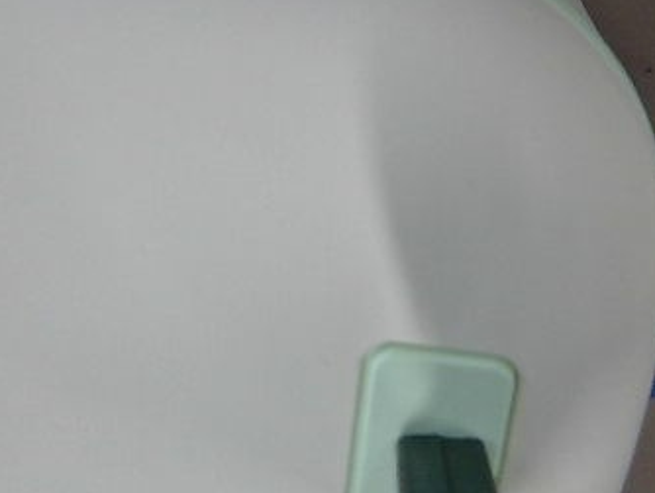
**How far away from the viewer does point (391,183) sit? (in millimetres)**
137 millimetres.

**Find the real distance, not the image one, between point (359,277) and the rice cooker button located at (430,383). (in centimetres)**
2.2 centimetres.

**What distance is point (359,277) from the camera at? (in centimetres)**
14.3 centimetres.

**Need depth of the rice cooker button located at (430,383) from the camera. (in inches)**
5.9 inches.

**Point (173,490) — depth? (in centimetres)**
16.9 centimetres.

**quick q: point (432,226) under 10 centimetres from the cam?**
No.

